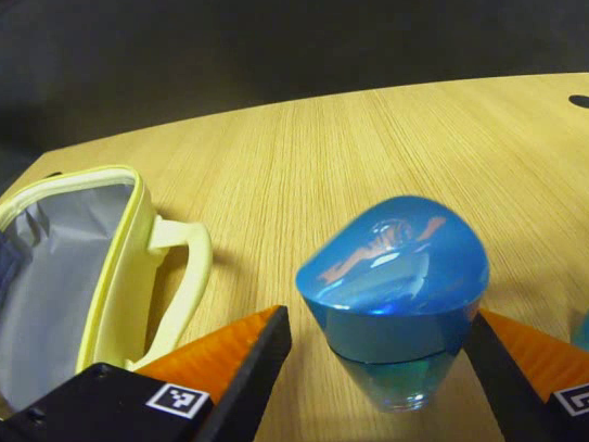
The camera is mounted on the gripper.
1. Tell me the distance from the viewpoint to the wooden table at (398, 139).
37 cm
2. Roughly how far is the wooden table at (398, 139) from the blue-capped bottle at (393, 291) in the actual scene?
32 cm
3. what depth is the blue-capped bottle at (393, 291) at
8 cm
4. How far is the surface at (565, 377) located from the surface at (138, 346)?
22 cm
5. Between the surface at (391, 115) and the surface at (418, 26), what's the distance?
17 cm
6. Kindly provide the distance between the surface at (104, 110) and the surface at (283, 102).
32 cm
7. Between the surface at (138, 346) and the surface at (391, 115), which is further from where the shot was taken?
the surface at (391, 115)
